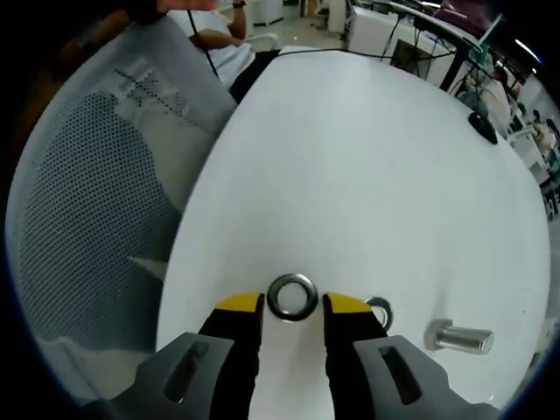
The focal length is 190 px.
What's the camera's distance to the spot at pixel [257, 141] in millimetres? Reply in plain English. Answer: Seen from the camera, the spot at pixel [257, 141] lies at a depth of 174 millimeters.
Camera-to-spot at pixel [311, 222] range in millimetres? Reply in plain English. Answer: In this image, the depth of the spot at pixel [311, 222] is roughly 144 millimeters.
is the spot at pixel [302, 290] behind the spot at pixel [212, 173] depth-wise
Return a boolean. Answer: False
Say the depth of the spot at pixel [277, 193]. Measure in millimetres. Reply in plain English. Answer: The scene depth at the spot at pixel [277, 193] is 153 millimeters.
What's the camera's distance to the spot at pixel [250, 245] in millimetres? Reply in plain English. Answer: Measured from the camera, the spot at pixel [250, 245] is 139 millimeters away.
Please verify whether the lens is less than 260 millimeters from the spot at pixel [284, 330]. Return a boolean. Answer: True
